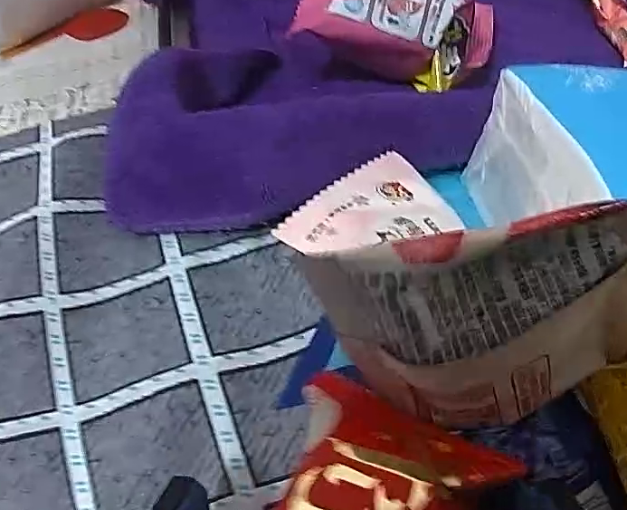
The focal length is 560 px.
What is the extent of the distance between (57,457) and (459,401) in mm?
105

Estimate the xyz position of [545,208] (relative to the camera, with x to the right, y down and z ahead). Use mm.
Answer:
(66, -15, 151)

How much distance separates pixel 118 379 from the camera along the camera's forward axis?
0.147m

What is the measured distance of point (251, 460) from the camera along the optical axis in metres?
0.133

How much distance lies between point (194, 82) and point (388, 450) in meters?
0.150

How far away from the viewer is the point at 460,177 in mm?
201

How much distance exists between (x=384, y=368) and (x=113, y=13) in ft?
1.009

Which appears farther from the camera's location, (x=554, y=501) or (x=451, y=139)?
(x=451, y=139)

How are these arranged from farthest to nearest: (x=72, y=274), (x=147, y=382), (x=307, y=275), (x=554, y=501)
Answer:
(x=72, y=274), (x=147, y=382), (x=307, y=275), (x=554, y=501)

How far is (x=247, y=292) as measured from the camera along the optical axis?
167mm

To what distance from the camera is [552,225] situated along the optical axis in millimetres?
92

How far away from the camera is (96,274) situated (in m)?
0.170

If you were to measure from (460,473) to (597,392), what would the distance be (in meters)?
0.042

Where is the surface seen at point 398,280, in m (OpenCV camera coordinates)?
(0.015, 0.004, 0.098)

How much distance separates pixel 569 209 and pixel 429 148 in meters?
0.097

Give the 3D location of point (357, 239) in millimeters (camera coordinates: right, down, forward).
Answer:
(12, -4, 151)

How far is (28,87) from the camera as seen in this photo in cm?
25.5

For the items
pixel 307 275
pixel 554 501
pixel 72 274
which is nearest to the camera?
pixel 554 501

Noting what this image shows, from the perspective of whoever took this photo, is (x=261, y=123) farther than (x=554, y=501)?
Yes

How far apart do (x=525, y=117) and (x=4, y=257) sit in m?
0.173

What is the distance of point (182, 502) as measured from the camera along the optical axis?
9.4 cm

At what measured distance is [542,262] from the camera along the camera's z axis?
96 mm

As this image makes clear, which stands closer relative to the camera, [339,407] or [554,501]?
[554,501]
